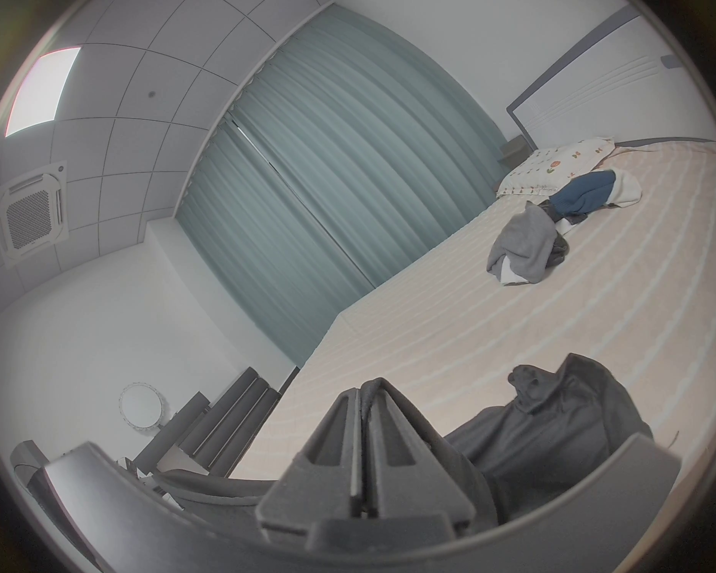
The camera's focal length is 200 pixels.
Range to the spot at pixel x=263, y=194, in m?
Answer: 1.74 metres.
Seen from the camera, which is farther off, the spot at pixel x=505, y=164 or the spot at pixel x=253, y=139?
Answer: The spot at pixel x=253, y=139.
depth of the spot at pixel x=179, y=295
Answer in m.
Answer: 1.99 metres.
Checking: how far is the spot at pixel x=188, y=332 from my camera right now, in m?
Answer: 1.95 metres.
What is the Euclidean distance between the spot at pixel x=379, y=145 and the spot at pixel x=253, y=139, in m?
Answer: 1.26 metres.
